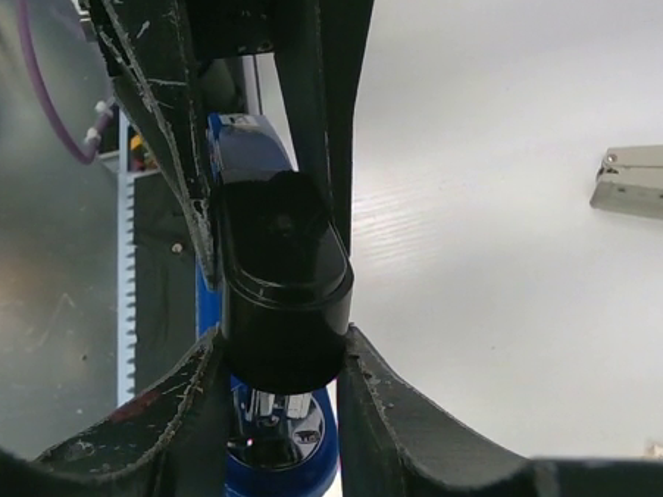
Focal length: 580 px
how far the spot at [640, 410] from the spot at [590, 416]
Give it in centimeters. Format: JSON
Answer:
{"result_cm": 2.9}
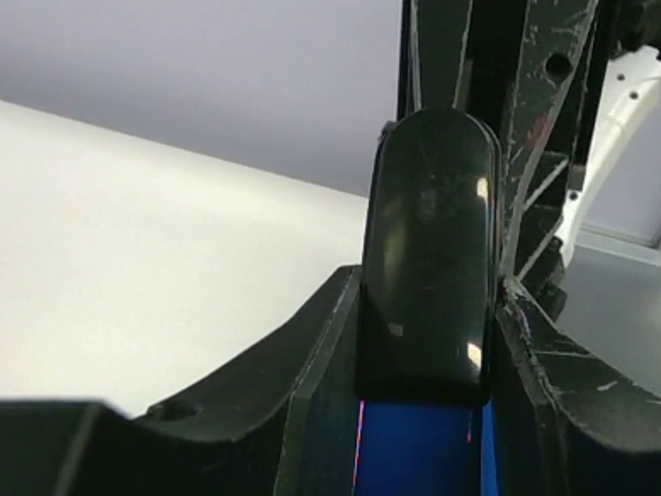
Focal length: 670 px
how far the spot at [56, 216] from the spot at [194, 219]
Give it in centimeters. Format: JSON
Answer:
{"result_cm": 12.9}
